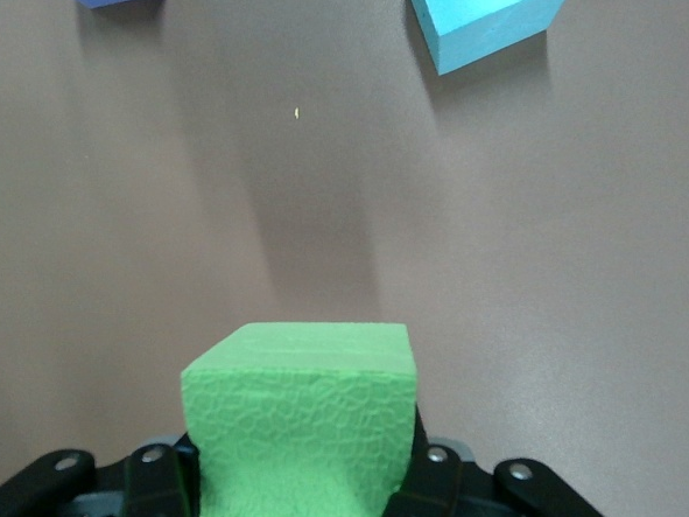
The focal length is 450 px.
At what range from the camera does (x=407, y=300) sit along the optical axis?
27.0 cm

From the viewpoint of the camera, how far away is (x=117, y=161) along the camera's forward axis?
302mm

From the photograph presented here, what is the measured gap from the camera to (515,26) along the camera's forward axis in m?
0.219

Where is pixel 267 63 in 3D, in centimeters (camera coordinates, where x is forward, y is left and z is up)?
(27.4, 4.7, 11.9)

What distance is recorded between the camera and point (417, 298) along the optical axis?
0.883 ft

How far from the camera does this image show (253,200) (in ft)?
0.933

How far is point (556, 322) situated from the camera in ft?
0.834

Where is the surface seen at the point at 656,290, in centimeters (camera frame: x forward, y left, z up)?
(24.2, -16.9, -1.7)

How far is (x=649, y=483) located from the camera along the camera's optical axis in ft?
0.827

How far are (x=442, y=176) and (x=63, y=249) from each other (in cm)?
26.4

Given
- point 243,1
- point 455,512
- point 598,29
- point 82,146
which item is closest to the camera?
point 455,512

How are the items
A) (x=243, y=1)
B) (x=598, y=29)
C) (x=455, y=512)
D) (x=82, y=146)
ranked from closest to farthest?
(x=455, y=512) < (x=598, y=29) < (x=243, y=1) < (x=82, y=146)

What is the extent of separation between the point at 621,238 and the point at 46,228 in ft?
1.214

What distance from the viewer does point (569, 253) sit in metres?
0.249

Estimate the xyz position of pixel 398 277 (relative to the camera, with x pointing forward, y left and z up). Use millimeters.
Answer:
(270, -32, -11)

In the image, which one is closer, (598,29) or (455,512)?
(455,512)

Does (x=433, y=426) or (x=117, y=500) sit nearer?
(x=117, y=500)

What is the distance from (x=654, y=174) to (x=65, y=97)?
1.203 feet

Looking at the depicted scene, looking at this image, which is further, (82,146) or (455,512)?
(82,146)

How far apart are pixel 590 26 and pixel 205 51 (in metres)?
0.222

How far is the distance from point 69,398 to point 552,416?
32.8cm

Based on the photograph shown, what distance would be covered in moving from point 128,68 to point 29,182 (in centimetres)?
11.1

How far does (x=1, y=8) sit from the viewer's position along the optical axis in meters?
0.309
